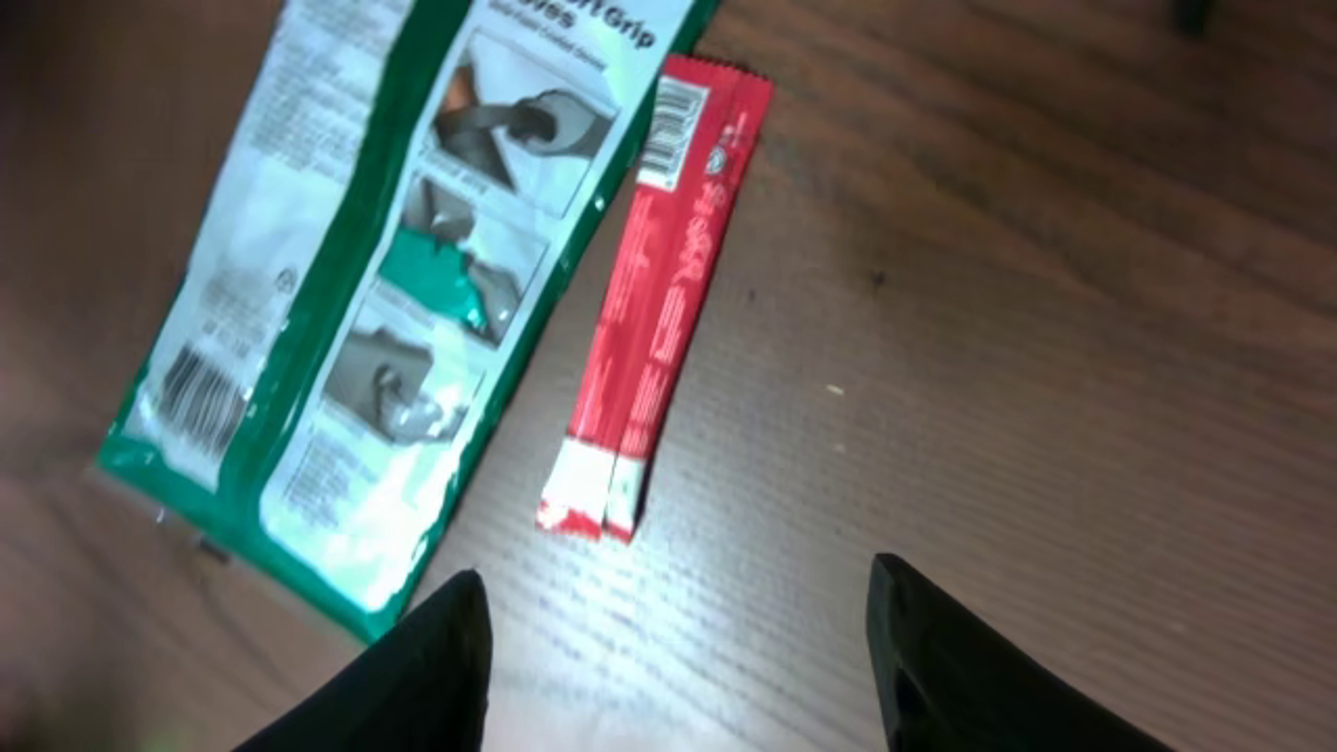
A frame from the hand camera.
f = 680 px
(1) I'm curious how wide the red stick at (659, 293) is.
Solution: 2.9 cm or so.
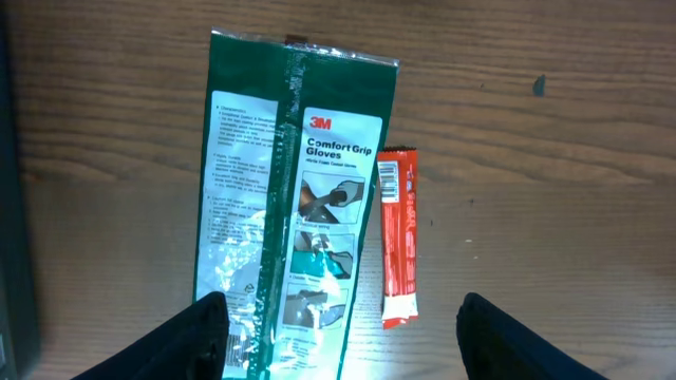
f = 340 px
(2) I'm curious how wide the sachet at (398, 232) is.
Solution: 2.9 cm or so.
